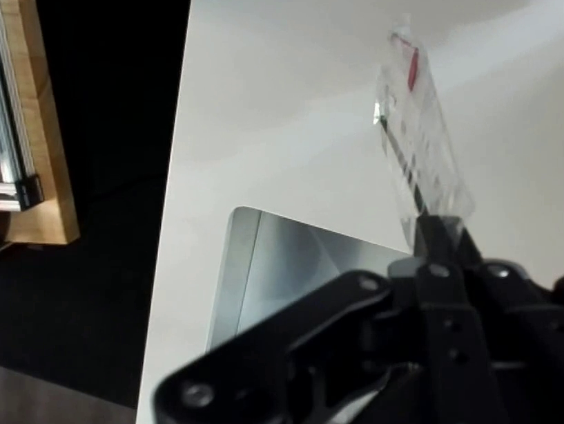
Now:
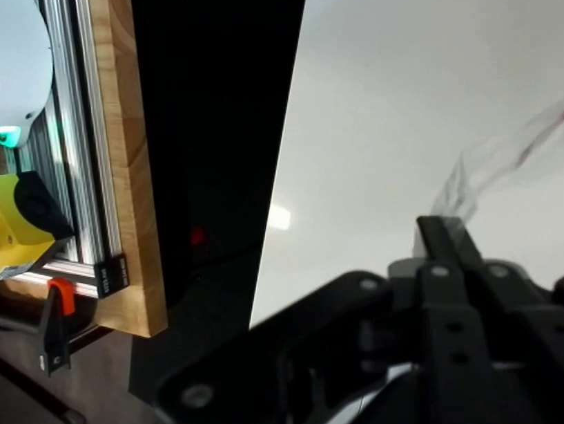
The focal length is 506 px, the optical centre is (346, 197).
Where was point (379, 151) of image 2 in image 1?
[255, 73]
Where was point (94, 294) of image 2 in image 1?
[15, 208]
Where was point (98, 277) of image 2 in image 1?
[19, 192]
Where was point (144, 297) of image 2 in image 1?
[59, 210]
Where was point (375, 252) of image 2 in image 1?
[257, 144]
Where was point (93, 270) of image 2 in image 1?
[14, 187]
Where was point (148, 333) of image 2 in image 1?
[64, 240]
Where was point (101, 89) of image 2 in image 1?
[8, 31]
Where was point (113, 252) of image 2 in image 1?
[28, 173]
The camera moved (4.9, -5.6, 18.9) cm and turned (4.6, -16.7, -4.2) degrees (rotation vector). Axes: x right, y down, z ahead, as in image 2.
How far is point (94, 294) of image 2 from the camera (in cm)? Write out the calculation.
Same point in image 1: (15, 208)
Lens distortion: small
Corrected for the turn = (15, 208) rotated by (-4.6, 16.7, 4.2) degrees = (194, 229)
Shift in x = 194 - 94 = 100 px
Pixels from centre = 194 - 346 = -152 px
Depth = (focal length × move right - pixels from centre × move ahead) / shift = (506 × 4.9 - (-152) × 18.9) / 100 = (2479.4 - (-2872.8)) / 100 = 5352.2 / 100 = 53.5 cm
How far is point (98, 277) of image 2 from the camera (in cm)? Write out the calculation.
Same point in image 1: (19, 192)
Lens distortion: small
Corrected for the turn = (19, 192) rotated by (-4.6, 16.7, 4.2) degrees = (199, 215)
Shift in x = 199 - 98 = 101 px
Pixels from centre = 199 - 346 = -147 px
Depth = (focal length × move right - pixels from centre × move ahead) / shift = (506 × 4.9 - (-147) × 18.9) / 101 = (2479.4 - (-2778.3)) / 101 = 5257.7 / 101 = 52.1 cm
